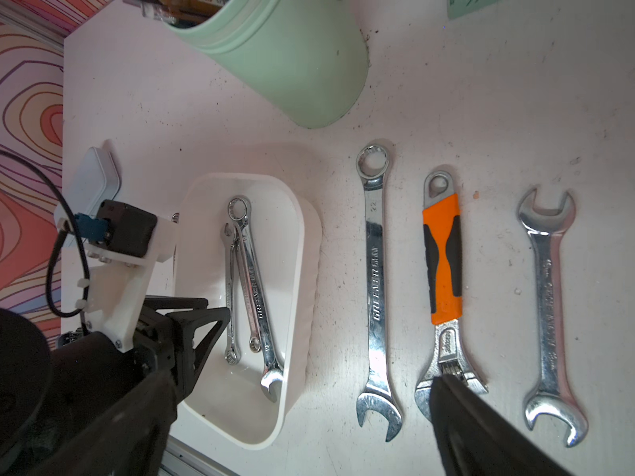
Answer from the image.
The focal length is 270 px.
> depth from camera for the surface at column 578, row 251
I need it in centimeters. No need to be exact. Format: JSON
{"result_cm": 20}
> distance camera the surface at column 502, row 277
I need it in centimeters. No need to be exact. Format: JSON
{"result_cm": 22}
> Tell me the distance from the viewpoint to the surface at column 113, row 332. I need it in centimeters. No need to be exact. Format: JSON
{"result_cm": 19}
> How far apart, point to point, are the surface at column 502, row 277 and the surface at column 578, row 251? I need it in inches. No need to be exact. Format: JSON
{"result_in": 2}
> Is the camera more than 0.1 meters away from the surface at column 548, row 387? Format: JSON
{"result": true}
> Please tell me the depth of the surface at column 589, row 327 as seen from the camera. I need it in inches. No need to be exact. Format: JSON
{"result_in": 8}
